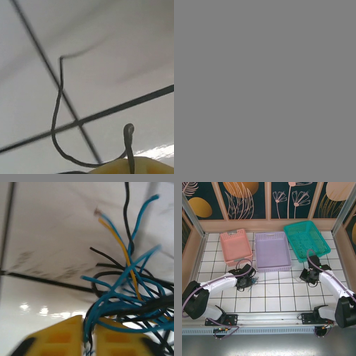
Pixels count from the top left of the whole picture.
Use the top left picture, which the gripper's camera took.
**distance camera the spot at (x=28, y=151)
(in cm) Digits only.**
21

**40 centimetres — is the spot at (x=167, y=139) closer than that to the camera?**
yes

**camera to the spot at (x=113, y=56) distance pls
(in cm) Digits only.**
16

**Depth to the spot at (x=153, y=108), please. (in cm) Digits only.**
16

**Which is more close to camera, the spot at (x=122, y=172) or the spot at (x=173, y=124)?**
spot at (x=122, y=172)

